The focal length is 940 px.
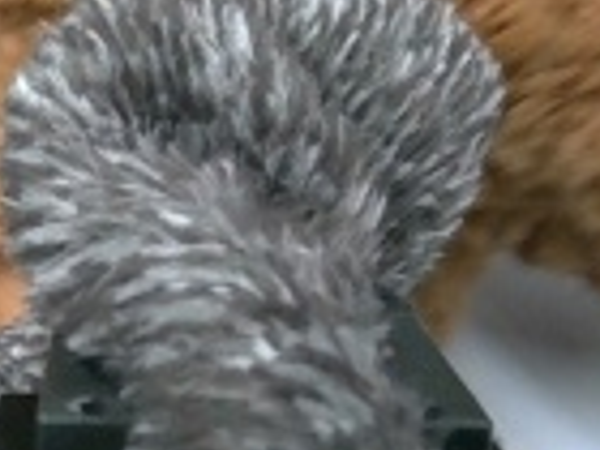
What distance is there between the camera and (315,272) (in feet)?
0.266

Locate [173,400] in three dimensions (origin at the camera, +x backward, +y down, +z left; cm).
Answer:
(-7.1, 1.4, 1.0)

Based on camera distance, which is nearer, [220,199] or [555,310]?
[220,199]

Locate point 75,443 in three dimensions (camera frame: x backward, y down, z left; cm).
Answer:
(-7.5, 1.8, 1.9)

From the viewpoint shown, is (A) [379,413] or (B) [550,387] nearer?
(A) [379,413]

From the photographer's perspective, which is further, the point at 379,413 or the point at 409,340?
the point at 409,340

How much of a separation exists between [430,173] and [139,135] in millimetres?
31

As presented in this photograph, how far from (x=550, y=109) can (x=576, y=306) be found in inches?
2.94

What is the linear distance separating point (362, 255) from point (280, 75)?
0.019m

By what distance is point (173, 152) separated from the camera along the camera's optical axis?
87 mm

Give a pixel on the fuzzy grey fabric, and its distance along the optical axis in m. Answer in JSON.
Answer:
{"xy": [250, 319], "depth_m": 0.075}

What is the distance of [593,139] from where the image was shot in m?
0.157

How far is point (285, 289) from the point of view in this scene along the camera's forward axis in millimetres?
78

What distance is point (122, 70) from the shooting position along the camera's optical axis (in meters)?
0.088

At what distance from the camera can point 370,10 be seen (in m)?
0.095

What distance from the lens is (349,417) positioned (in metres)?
0.069

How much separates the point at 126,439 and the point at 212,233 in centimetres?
1.9

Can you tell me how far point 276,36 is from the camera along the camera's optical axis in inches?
3.57
